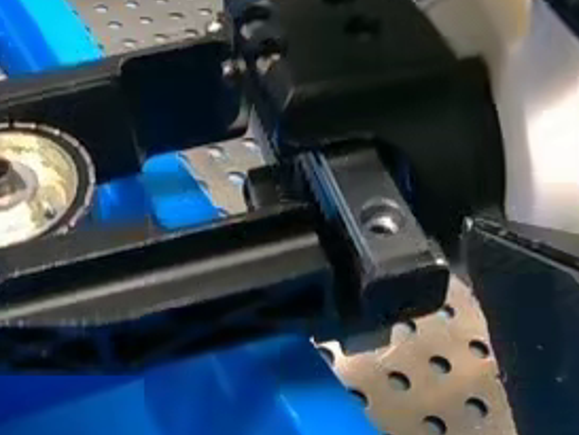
Let me know the depth of the surface at (x=518, y=200). Roughly is fine.

approximately 15 cm

Which lies at a shorter distance from the camera: the surface at (x=465, y=363) or the surface at (x=571, y=75)?

the surface at (x=571, y=75)

How far is the surface at (x=304, y=206) from me, looking through this camera? Roughly is fine.

approximately 14 cm

